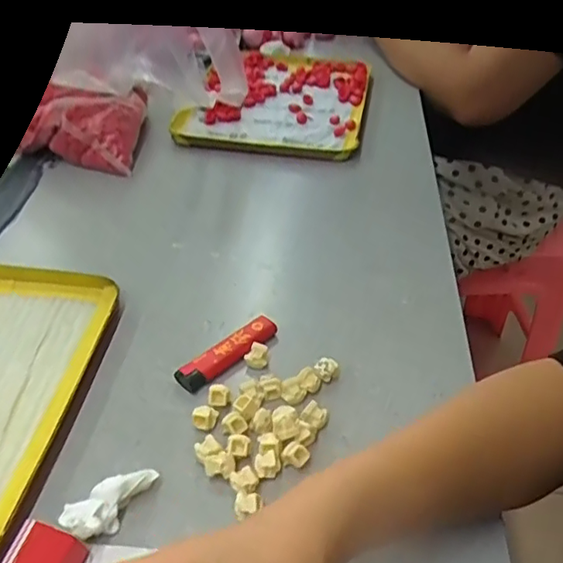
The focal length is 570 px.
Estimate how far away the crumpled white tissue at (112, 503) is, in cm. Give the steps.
Edges: (68, 532), (158, 473)
Actual size ≈ 5.9 cm
Apparent size = sqrt((158 - 68)^2 + (532 - 473)^2) = 108 px
Distance = focal length * actual size / apparent size = 570 * 5.9 / 108 = 31.1 cm
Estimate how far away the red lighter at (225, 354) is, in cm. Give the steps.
Edges: (180, 385), (273, 321)
Actual size ≈ 7.7 cm
Apparent size = sqrt((273 - 180)^2 + (385 - 321)^2) = 113 px
Distance = focal length * actual size / apparent size = 570 * 7.7 / 113 = 38.8 cm
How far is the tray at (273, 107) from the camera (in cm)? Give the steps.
Edges: (173, 116), (361, 135)
Actual size ≈ 22.0 cm
Apparent size = sqrt((361 - 173)^2 + (135 - 116)^2) = 189 px
Distance = focal length * actual size / apparent size = 570 * 22.0 / 189 = 66.3 cm
